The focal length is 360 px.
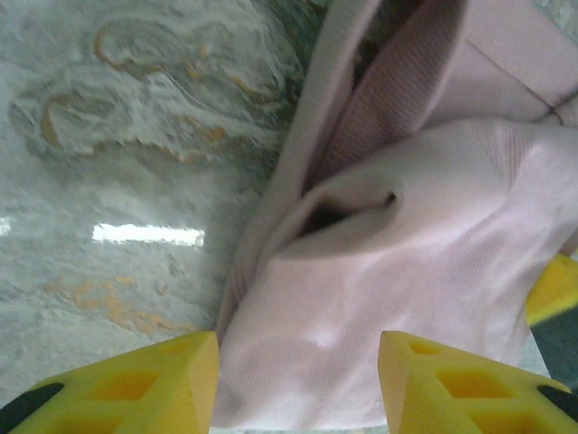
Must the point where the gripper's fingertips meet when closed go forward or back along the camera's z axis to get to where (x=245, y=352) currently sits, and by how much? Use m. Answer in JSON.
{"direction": "forward", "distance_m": 0.037}

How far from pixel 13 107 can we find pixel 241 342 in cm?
9.8

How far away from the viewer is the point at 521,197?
15.2 cm

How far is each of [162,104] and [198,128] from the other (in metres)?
0.01

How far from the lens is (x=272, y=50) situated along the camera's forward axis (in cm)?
10.9

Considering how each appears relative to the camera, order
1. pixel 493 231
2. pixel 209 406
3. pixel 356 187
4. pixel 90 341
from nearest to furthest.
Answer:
pixel 209 406 → pixel 356 187 → pixel 90 341 → pixel 493 231

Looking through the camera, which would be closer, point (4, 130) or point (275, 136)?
point (4, 130)

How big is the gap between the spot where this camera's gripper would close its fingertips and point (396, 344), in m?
0.03

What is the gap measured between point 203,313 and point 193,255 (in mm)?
31

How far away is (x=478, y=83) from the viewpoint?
5.82 inches

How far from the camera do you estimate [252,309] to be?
0.399 feet

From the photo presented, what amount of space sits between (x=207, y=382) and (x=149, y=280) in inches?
2.38

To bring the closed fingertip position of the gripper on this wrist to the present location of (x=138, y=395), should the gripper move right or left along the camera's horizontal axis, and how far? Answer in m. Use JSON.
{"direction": "left", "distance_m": 0.033}

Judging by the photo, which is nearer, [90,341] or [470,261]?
[90,341]

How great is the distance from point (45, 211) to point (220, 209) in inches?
2.11

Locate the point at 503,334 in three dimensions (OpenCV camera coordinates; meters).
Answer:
(0.117, 0.065, 0.195)

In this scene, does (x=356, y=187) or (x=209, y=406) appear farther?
(x=356, y=187)

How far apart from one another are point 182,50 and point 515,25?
0.428ft

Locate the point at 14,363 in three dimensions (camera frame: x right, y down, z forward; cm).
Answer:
(-10.1, 5.3, 12.7)

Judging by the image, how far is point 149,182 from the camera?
0.11 meters

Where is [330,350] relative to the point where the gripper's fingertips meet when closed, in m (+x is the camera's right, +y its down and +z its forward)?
(0.014, 0.021, 0.057)

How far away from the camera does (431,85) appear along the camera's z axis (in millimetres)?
116

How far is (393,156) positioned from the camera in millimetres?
114

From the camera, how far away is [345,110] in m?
0.12

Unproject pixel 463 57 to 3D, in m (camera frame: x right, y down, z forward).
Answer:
(0.067, -0.063, 0.138)

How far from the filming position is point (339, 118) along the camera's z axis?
12.1 cm

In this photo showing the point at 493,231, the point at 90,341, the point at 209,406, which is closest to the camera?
the point at 209,406
